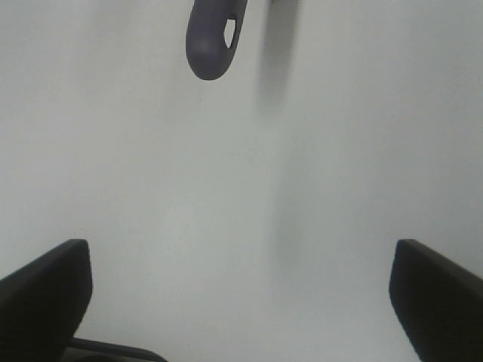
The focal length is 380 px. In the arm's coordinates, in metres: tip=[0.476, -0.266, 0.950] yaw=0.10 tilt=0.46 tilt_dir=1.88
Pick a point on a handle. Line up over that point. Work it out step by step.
Handle: pixel (210, 56)
Spot straight below the gripper: (260, 223)
Offset right in the picture ≈ -0.027 m
Offset up in the picture ≈ 0.106 m
Picture right, in the arm's axes = (cos(yaw), sin(yaw)) = (cos(0.10), sin(0.10)) = (0.995, 0.100)
Picture up, in the arm's axes = (-sin(yaw), cos(yaw)) = (-0.100, 0.995)
Move = offset right · picture right + offset up · picture up = -0.027 · (0.995, 0.100) + 0.106 · (-0.100, 0.995) = (-0.037, 0.103) m
Goal = tip + move = (0.476, -0.266) + (-0.037, 0.103) = (0.439, -0.163) m
Length of the move = √((-0.037)² + 0.103²) = 0.109 m
Already lined up (within 0.02 m)? 0.109 ≥ 0.02, so no
